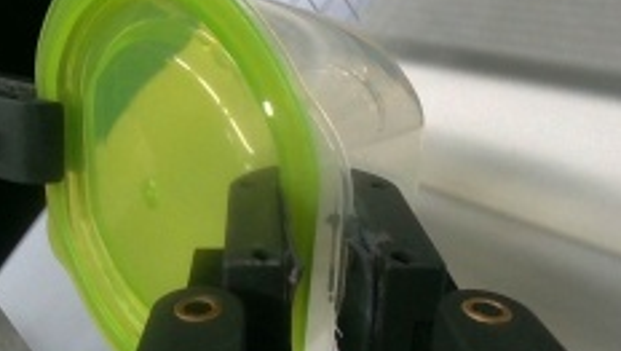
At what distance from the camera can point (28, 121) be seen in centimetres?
15.2

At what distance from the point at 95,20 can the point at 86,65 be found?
0.045 feet

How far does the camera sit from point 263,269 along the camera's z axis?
0.250ft

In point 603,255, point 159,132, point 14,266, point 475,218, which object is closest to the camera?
point 159,132

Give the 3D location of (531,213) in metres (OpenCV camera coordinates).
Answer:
(0.111, 0.019, 0.306)

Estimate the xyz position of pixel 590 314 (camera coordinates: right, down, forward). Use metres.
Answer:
(0.128, 0.065, 0.280)

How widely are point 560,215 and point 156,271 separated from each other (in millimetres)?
219

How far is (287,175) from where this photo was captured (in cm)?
10.1

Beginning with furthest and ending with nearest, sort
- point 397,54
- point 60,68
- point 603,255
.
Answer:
point 397,54 → point 603,255 → point 60,68

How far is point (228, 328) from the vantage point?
6.7cm

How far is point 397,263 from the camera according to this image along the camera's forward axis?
0.08m

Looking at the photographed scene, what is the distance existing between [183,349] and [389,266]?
2.8 cm

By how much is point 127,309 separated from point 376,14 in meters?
0.34

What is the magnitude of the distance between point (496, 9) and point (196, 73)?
0.32 meters

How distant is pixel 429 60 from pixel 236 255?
338 millimetres

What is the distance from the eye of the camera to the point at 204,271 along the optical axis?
8.7cm

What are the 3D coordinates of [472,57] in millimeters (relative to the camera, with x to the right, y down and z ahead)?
(100, -73, 378)

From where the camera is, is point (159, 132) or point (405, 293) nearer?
point (405, 293)

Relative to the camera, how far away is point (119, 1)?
139 millimetres

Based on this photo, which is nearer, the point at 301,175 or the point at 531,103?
the point at 301,175

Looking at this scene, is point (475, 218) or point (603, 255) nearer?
point (603, 255)

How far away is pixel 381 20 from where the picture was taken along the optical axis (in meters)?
0.44

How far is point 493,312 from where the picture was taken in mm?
75
